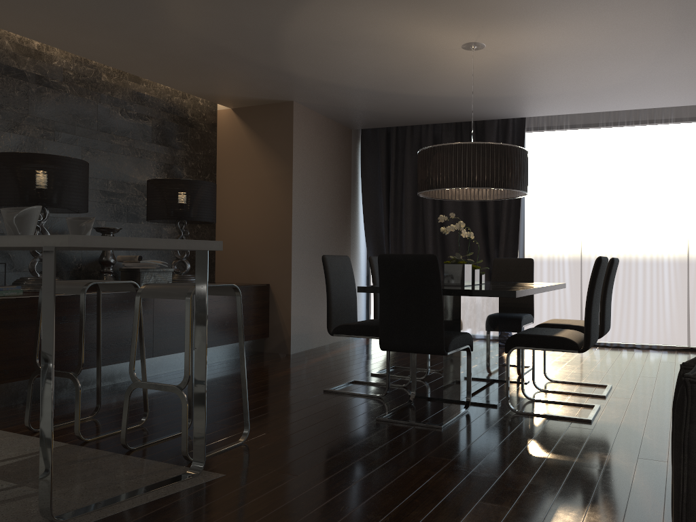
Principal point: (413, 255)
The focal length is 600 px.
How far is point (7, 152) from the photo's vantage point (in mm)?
3953

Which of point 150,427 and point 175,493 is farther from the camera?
point 150,427

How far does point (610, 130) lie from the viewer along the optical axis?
6614mm

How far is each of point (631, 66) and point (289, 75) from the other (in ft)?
9.23

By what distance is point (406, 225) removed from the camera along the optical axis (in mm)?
7081

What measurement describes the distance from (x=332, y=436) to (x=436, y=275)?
40.0 inches

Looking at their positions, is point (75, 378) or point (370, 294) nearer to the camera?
point (75, 378)

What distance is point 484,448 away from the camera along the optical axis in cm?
295

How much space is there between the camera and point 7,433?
10.3ft

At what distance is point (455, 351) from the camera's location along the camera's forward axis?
349 cm

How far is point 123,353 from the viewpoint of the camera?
4.42m

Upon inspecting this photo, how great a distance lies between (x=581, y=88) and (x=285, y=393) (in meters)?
3.67

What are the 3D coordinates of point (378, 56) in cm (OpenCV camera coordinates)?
(-27, -153, 461)

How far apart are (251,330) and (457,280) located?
259 centimetres

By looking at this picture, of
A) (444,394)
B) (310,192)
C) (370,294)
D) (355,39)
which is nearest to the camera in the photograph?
(444,394)

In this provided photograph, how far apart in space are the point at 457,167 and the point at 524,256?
316 centimetres

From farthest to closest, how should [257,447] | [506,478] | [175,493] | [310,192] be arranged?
[310,192] → [257,447] → [506,478] → [175,493]

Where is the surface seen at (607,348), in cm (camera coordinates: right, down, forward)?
(211, 102, 652)

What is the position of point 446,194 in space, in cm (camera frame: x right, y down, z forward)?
(24, -45, 438)

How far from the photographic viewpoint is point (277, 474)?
2575 mm

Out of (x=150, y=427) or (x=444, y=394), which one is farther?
(x=444, y=394)

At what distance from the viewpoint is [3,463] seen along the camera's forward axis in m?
2.67

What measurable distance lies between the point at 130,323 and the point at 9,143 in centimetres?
157
